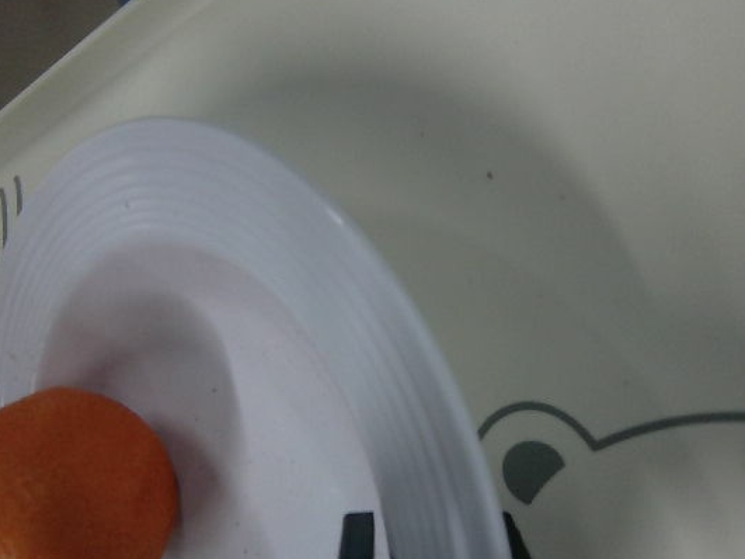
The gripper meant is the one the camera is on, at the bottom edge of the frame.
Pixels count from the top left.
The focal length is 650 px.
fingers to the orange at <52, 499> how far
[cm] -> 9.6 cm
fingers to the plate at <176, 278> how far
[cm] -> 9.9 cm
